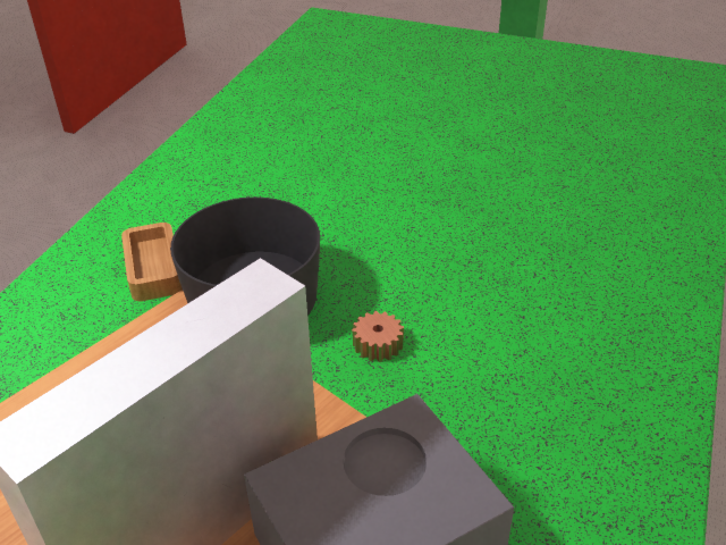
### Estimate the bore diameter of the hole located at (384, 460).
About 52 millimetres.

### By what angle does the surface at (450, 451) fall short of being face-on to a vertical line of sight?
About 0 deg.

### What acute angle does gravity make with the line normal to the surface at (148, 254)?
About 0 deg.

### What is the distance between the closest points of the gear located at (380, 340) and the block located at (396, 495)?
About 97 millimetres.

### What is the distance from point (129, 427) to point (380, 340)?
About 277 millimetres.

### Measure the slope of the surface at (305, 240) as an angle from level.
About 84 deg.

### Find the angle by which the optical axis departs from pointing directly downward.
About 50 deg.

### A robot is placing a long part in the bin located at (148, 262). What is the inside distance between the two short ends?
About 72 millimetres.

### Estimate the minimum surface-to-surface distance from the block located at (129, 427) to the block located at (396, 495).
About 10 millimetres.

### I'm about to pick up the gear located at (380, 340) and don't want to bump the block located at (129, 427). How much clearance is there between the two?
About 98 millimetres.

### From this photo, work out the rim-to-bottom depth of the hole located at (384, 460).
About 6 millimetres.

